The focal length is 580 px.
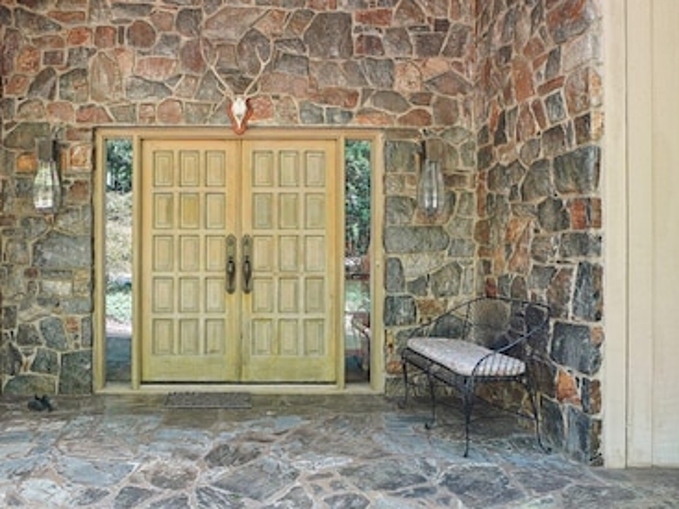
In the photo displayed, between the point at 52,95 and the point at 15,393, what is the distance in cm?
222

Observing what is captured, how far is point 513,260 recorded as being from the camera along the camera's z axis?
398 centimetres

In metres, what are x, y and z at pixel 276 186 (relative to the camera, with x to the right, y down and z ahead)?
(-0.49, -0.53, 4.37)

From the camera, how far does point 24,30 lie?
3.90 m

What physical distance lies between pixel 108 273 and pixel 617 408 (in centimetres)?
337

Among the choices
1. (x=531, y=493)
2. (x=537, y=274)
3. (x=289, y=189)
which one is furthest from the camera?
(x=289, y=189)

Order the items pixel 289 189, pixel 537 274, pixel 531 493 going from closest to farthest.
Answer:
pixel 531 493 < pixel 537 274 < pixel 289 189

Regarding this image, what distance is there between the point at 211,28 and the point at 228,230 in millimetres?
1502

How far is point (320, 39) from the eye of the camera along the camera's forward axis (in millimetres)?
4242

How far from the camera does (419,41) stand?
4.39 m

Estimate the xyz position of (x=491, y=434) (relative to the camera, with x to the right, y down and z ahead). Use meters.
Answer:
(0.86, 1.05, 3.61)

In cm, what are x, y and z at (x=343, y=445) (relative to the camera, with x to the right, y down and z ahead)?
(0, 105, 330)

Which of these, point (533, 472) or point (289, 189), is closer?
point (533, 472)

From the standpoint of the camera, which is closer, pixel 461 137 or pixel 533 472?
pixel 533 472

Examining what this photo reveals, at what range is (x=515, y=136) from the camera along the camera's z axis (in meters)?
3.91

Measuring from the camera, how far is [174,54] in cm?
406

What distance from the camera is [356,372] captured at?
467cm

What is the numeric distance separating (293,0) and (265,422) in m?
2.99

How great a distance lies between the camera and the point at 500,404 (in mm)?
4158

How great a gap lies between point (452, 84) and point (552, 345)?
205 centimetres

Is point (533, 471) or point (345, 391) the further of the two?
point (345, 391)

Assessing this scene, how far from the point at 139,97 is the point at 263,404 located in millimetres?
2381

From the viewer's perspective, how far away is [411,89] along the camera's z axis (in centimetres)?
439
